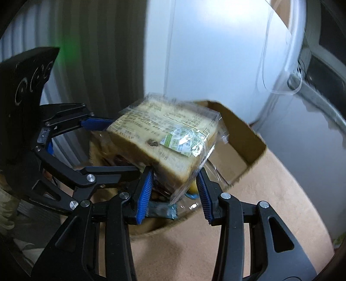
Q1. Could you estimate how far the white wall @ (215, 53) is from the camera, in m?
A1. 0.217

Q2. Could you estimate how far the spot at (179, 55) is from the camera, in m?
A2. 0.184

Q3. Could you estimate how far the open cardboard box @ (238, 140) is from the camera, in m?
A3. 0.241

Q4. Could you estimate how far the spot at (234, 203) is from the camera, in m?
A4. 0.063

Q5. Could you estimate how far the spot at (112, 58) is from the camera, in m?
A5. 0.235

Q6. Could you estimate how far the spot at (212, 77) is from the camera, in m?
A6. 0.258

